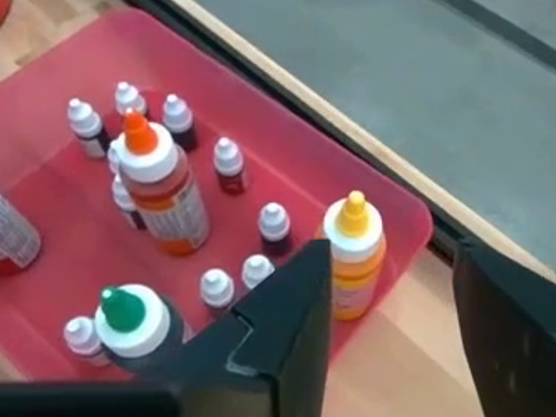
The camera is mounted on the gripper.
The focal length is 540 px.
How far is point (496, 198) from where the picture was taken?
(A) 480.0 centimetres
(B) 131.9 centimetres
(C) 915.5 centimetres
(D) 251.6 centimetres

B

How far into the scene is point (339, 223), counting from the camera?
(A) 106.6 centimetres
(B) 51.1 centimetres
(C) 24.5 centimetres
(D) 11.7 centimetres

C

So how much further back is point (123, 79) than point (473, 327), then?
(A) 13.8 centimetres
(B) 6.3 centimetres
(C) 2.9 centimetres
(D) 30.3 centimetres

D

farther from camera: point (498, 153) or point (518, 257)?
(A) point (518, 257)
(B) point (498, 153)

B

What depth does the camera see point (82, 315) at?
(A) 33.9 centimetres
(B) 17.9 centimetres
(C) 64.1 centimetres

A

